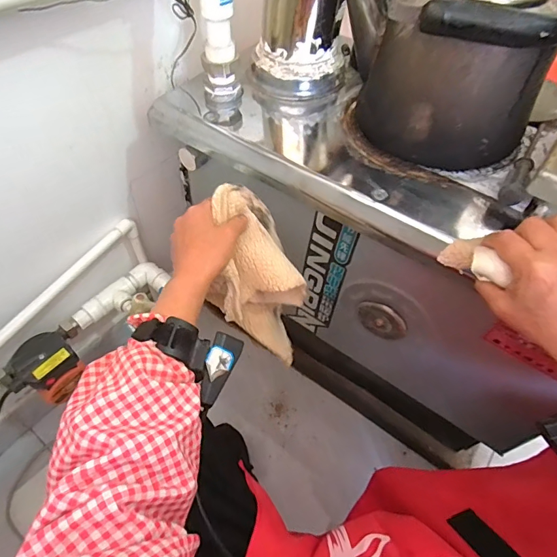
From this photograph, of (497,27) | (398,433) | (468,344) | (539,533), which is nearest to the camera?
(497,27)

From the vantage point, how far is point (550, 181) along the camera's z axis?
419 mm

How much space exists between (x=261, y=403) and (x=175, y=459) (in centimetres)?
62.9

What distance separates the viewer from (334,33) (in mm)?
576

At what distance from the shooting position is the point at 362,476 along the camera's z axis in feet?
2.65

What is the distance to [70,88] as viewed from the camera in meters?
0.59

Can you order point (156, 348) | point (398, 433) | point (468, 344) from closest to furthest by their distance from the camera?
1. point (156, 348)
2. point (468, 344)
3. point (398, 433)

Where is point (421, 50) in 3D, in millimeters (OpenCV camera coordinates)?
(149, -240, 438)

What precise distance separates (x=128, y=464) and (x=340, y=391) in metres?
0.69

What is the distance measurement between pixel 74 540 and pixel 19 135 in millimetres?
587

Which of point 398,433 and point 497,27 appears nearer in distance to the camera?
point 497,27

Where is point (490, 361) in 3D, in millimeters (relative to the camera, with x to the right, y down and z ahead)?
(287, 115, 556)

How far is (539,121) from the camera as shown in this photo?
1.960ft

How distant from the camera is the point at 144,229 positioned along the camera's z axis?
31.69 inches

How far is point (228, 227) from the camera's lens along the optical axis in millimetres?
429

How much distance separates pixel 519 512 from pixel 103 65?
2.684 feet

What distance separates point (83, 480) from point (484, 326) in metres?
0.47

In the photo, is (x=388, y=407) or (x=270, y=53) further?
(x=388, y=407)

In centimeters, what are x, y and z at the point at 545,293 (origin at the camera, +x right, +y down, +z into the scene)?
(22.9, 1.4, 35.7)

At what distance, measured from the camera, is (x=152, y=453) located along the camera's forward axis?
0.885ft

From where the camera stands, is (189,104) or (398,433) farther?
(398,433)

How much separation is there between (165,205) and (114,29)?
326 millimetres

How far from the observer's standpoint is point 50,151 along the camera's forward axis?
63.1 cm
